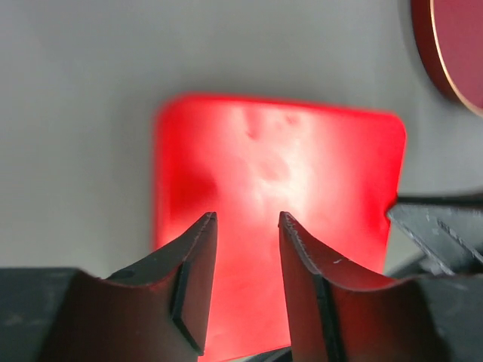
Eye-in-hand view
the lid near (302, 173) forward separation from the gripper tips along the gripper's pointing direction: 1.9 in.
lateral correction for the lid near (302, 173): Right.
